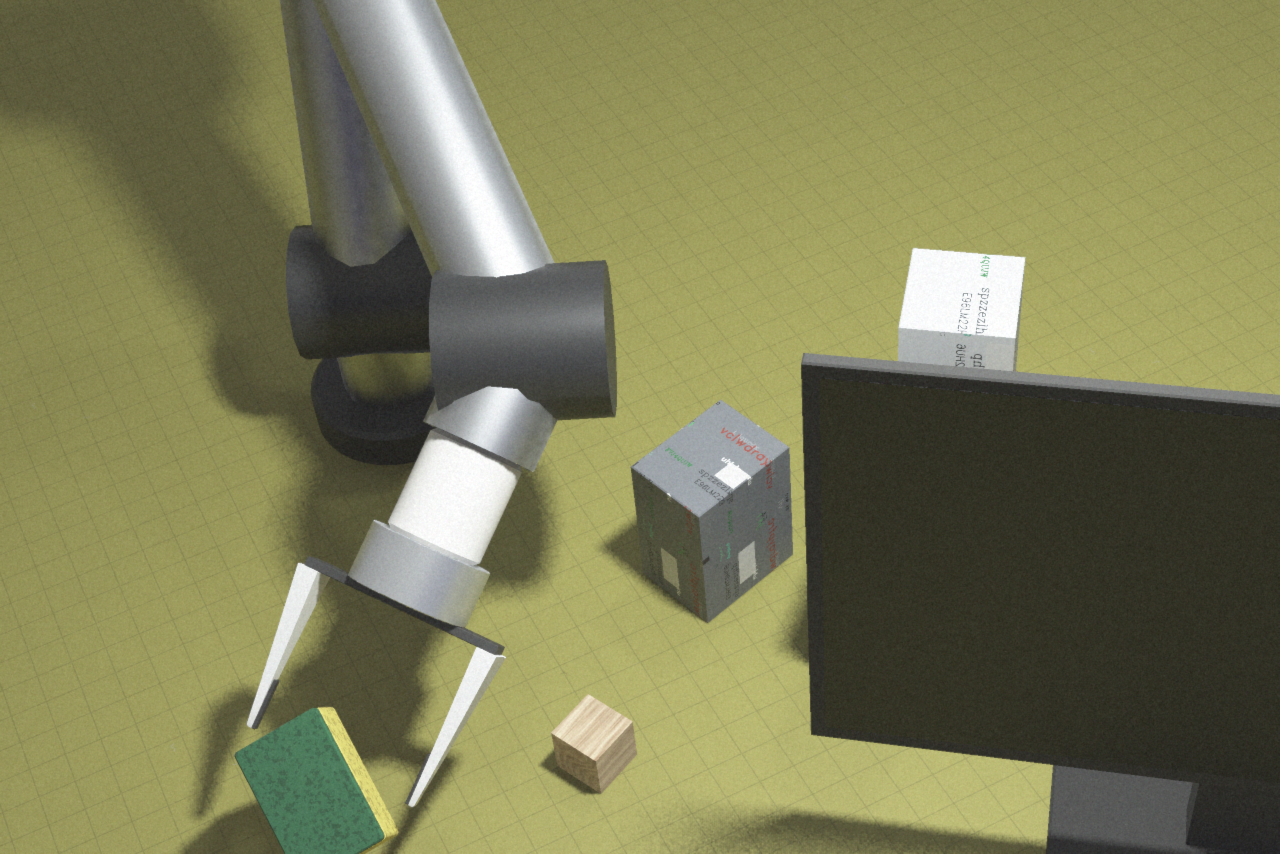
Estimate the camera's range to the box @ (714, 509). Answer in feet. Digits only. 4.4
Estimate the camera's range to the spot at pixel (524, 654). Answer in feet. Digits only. 4.6
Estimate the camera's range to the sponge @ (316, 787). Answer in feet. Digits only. 4.0
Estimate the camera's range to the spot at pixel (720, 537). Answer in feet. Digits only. 4.4
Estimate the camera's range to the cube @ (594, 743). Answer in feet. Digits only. 4.2
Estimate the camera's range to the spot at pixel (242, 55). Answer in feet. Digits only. 6.2
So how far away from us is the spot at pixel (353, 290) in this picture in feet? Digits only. 4.7
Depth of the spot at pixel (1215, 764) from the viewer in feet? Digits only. 3.8
